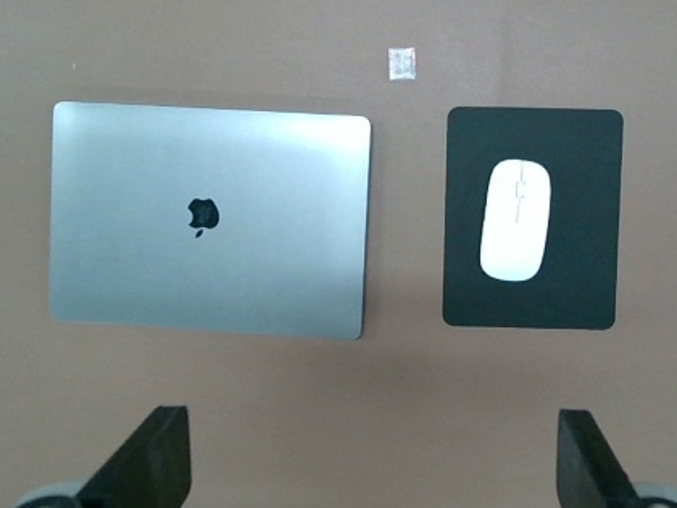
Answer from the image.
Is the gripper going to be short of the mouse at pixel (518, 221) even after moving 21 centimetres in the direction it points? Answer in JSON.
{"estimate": true}
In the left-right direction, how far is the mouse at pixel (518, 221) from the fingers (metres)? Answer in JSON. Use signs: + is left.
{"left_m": -0.107}
